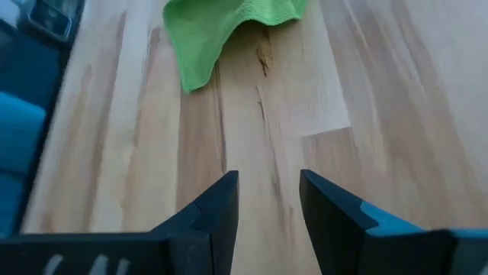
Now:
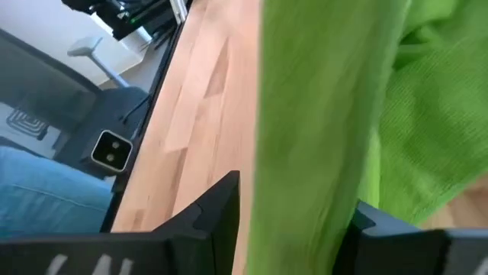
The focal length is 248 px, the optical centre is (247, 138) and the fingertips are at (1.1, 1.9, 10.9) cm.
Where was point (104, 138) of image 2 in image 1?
[38, 4]
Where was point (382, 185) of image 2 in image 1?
out of view
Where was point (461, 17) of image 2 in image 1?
out of view
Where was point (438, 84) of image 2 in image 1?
out of view
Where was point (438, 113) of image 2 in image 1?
out of view
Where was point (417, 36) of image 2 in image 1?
out of view
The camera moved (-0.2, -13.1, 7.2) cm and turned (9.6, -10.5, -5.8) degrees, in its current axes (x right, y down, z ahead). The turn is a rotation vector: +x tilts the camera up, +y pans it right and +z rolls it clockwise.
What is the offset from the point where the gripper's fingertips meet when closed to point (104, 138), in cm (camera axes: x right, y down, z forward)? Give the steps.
Match in image 1: (38, 4)
Lens distortion: small
With the camera's turn undone = (38, 4) rotated by (-9.6, 10.5, 5.8) degrees = (127, 51)
Shift in y = 51 - 138 = -87 px
Pixels from centre = 51 - 138 = -87 px
Depth = (focal length * move down - pixels from centre * move ahead) / shift = (248 * (-13.1) - (-87) * 7.2) / (-87) = (-3248.8 - (-626.4)) / (-87) = -2622.4 / (-87) = 30.1 cm
Right of the camera: about -17.6 cm
Down from the camera: about 0.0 cm
Offset = (right, down, depth) - fingertips = (-17.6, 0.0, 30.1) - (1.1, 1.9, 10.9) = (-18.7, -1.9, 19.2) cm
Would closing now pinch that exact spot? no
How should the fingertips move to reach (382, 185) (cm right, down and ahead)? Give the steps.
Match in image 1: out of view, so can't triangulate
Estimated depth: about 14.8 cm
Right of the camera = (x - centre x) * depth / focal length = (382 - 247) * 14.8 / 248 = 8.1 cm
Down from the camera = (y - centre y) * depth / focal length = (185 - 138) * 14.8 / 248 = 2.8 cm
Offset = (right, down, depth) - fingertips = (8.1, 2.8, 14.8) - (1.1, 1.9, 10.9) = (7.0, 0.9, 3.9) cm
Would closing now pinch that exact spot? no
